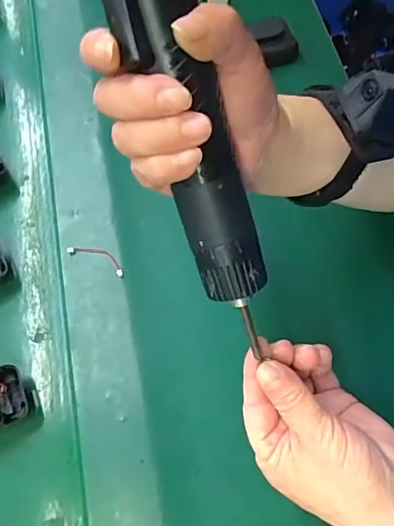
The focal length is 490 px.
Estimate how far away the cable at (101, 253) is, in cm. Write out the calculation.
Opposite edges: (67, 247), (123, 273)
Real span: about 5.1 cm
Span in the image = sqrt((123 - 67)^2 + (273 - 247)^2) = 62 px
Distance from the camera = focal length * real span / span in the image = 490 * 5.1 / 62 = 40.3 cm
